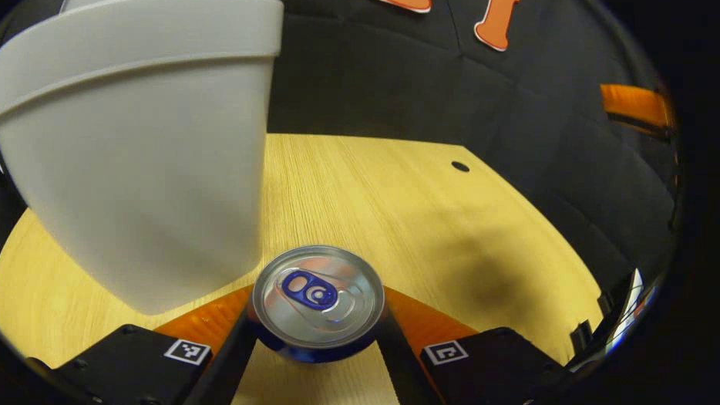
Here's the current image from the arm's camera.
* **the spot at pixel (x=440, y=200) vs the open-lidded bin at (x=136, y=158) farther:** the spot at pixel (x=440, y=200)
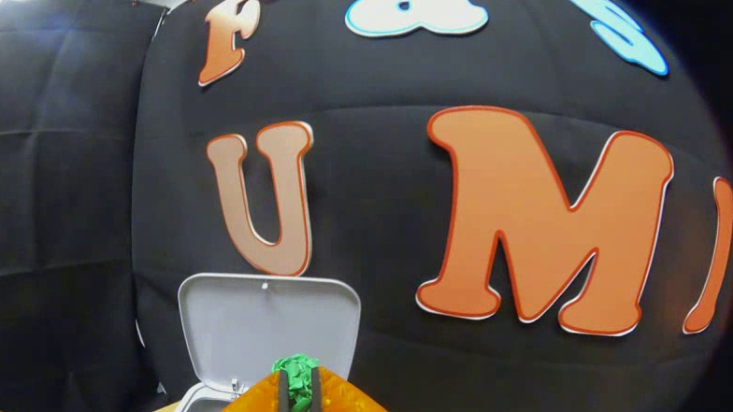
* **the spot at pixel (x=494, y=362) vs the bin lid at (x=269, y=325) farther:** the spot at pixel (x=494, y=362)
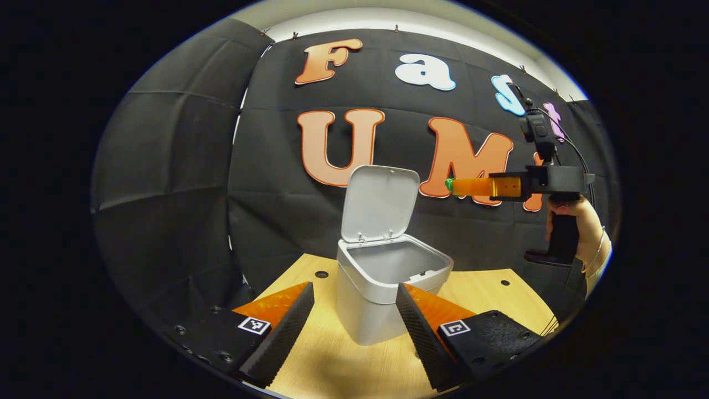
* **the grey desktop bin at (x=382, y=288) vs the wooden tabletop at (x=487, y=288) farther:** the wooden tabletop
